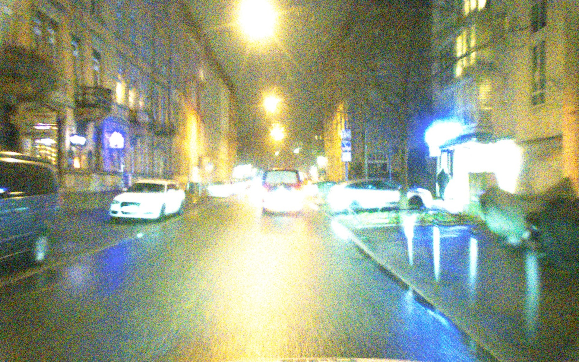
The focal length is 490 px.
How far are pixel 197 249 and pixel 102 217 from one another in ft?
24.3

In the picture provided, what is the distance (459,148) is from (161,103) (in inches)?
844

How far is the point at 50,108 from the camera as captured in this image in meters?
17.4

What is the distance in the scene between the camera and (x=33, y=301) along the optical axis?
20.7 feet

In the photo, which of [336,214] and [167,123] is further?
[167,123]

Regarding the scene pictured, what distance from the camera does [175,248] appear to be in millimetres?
11162

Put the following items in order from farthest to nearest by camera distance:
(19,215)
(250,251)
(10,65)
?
(10,65), (250,251), (19,215)

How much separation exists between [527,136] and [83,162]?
63.9 ft

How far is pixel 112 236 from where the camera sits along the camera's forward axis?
13.8 metres

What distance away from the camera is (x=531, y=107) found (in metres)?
19.7

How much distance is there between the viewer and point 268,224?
55.9ft

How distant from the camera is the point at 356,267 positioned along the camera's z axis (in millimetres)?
8877

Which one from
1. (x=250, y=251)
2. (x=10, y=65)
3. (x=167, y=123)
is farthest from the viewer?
(x=167, y=123)

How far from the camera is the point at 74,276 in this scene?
787 cm

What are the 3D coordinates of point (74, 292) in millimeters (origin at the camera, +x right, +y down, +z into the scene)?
(-3011, 1493, 6681)

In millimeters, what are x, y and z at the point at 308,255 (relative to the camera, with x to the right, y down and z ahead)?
(303, 1537, 10165)

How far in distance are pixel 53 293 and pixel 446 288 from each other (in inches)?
219

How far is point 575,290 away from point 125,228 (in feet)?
46.4

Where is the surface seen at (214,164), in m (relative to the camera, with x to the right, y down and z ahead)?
(-9.28, -1.46, 56.96)

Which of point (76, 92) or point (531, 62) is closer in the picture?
point (531, 62)

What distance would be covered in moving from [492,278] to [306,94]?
38.4 ft

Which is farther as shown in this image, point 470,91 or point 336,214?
point 470,91

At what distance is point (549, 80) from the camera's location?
18237mm
